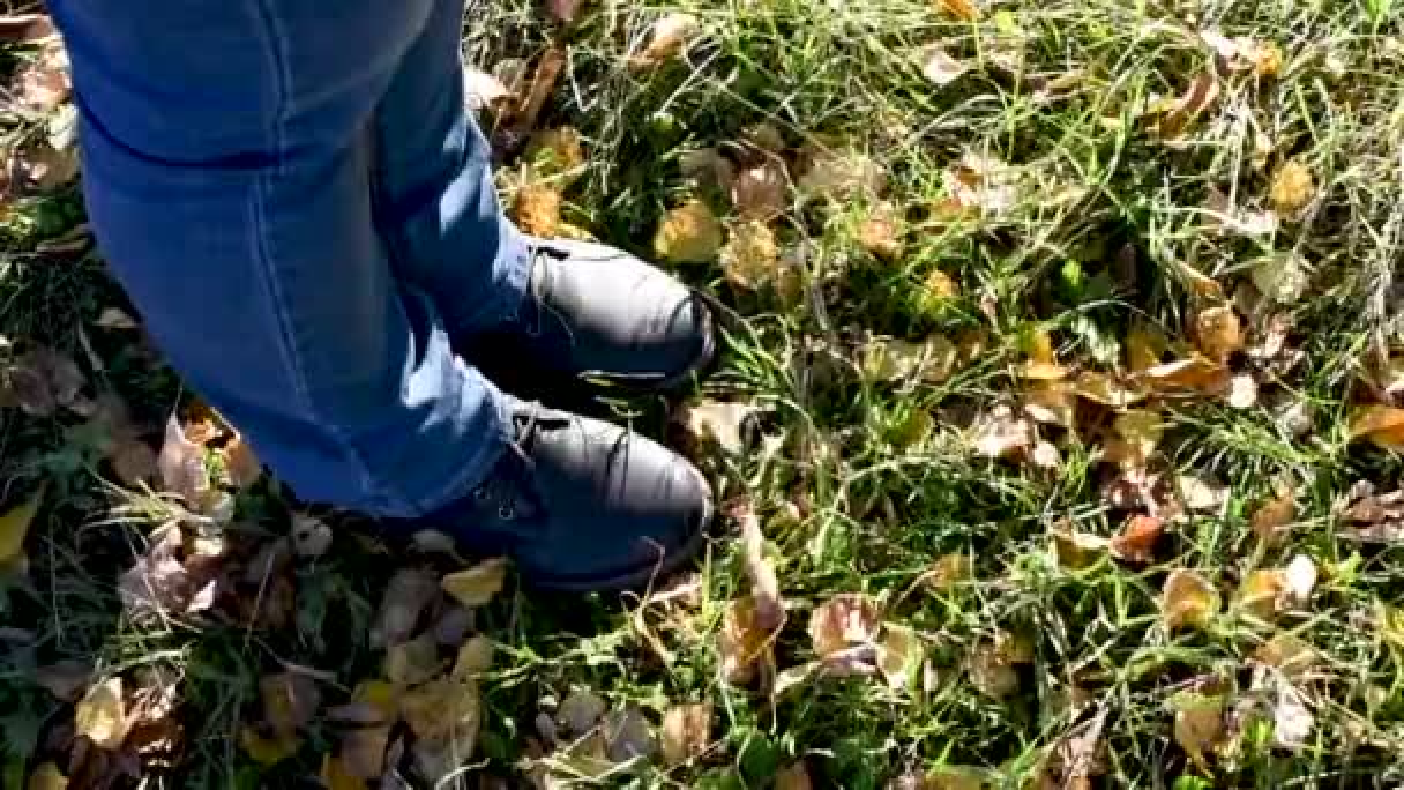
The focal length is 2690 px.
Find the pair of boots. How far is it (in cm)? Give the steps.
Location: (573, 458)
Edges: (573, 587), (606, 250)
Span in the image = sqrt((606 - 573)**2 + (587 - 250)**2) = 339 px
Physical span ~ 22.3 cm
Depth = focal length * physical span / span in the image = 2690 * 22.3 / 339 = 177.0 cm
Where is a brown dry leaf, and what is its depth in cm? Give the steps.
Location: (760, 571)
Edges: (742, 504), (774, 629)
Span in the image = sqrt((774 - 742)**2 + (629 - 504)**2) = 129 px
Physical span ~ 8.5 cm
Depth = focal length * physical span / span in the image = 2690 * 8.5 / 129 = 177.2 cm
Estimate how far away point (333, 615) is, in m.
1.806
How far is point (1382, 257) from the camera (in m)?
1.859
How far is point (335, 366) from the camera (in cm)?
146.0
